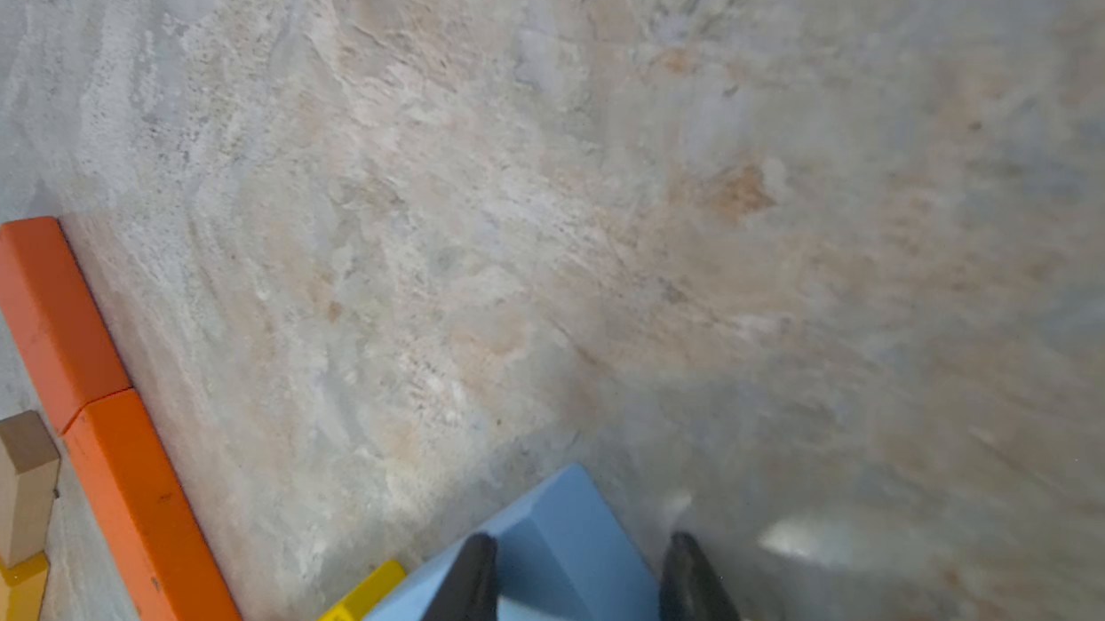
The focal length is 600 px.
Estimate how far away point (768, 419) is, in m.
0.09
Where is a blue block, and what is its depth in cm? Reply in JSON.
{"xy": [575, 615], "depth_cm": 9.2}
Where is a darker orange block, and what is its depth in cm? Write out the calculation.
Position in the image: (184, 603)
Endpoints: (118, 568), (200, 531)
Size in the image = √((200 − 118)² + (568 − 531)²) = 90 px
Real size ≈ 2.8 cm
Distance = focal length × real size ÷ size in the image = 600 × 2.8 ÷ 90 = 18.7 cm
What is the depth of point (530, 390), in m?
0.11
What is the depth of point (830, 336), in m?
0.08
